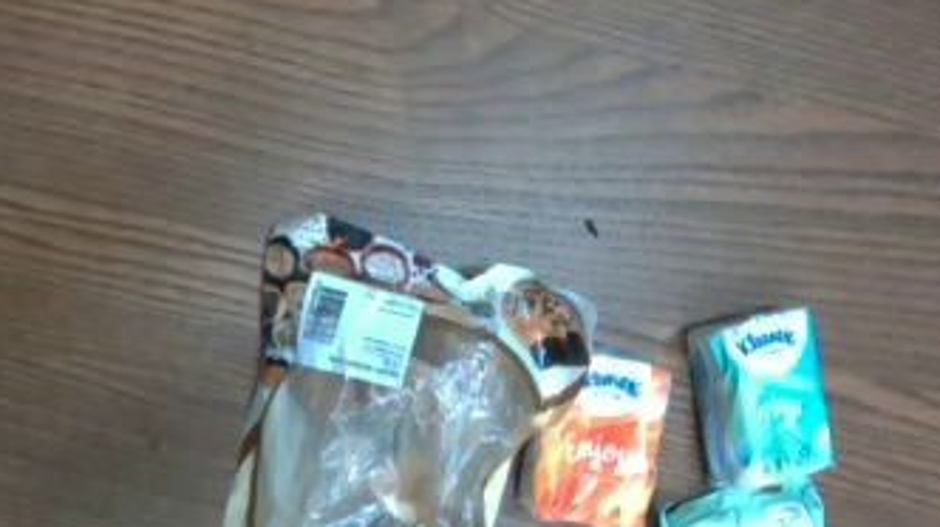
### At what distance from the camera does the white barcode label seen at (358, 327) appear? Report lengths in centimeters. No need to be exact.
38 cm

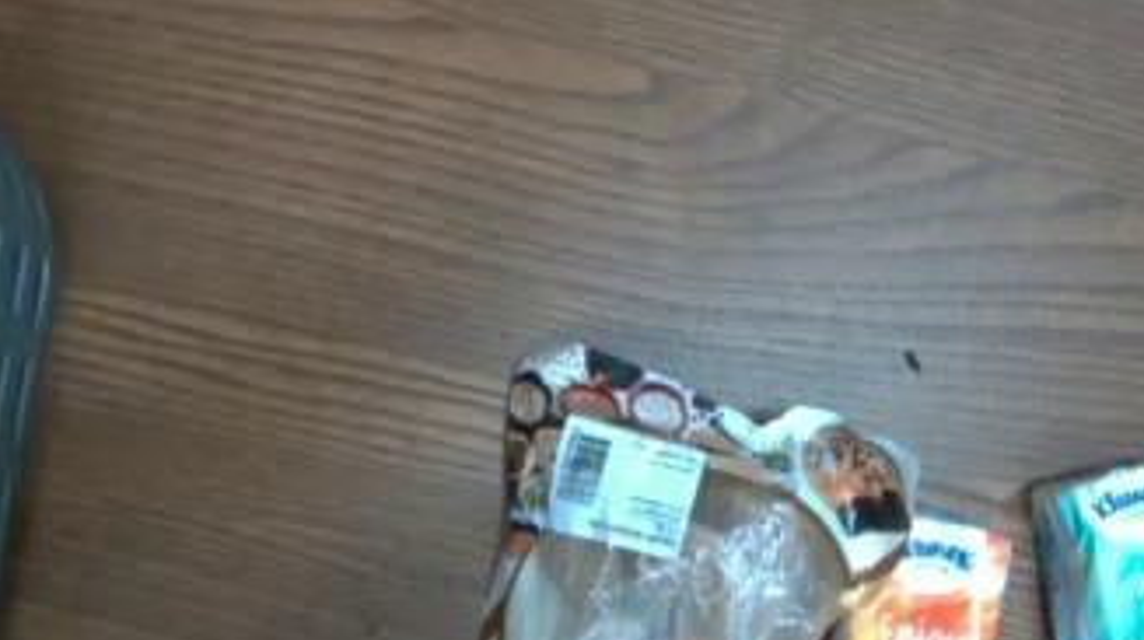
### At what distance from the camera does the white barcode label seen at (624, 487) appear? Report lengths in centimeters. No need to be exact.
38 cm

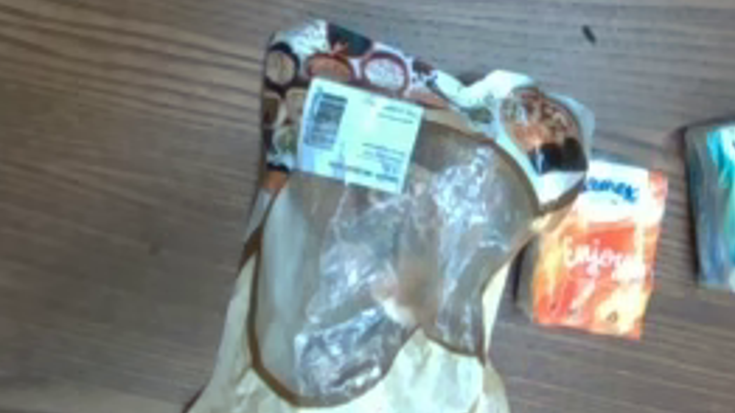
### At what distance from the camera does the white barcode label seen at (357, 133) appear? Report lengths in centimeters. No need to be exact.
38 cm

